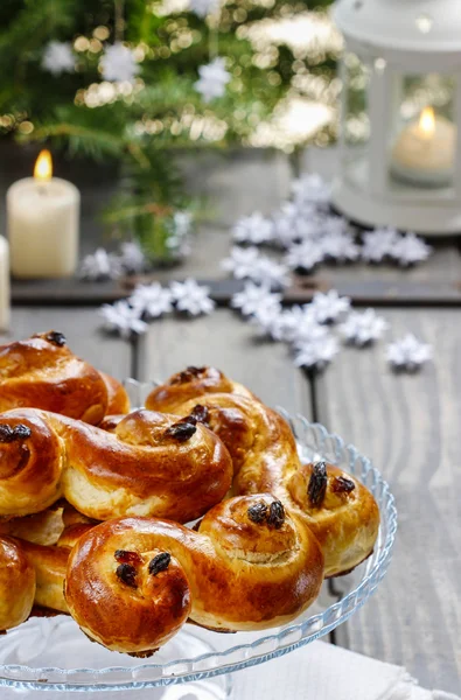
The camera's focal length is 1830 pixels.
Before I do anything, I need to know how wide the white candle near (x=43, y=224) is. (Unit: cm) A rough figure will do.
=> About 5 centimeters
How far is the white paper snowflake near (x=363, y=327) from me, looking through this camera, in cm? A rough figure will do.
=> About 123 centimeters
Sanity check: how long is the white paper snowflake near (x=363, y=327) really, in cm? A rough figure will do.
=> About 3 centimeters
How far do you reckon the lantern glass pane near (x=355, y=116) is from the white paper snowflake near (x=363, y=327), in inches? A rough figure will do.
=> About 9 inches
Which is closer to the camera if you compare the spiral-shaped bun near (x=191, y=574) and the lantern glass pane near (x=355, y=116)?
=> The spiral-shaped bun
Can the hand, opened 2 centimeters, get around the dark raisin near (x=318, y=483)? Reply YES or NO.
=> YES
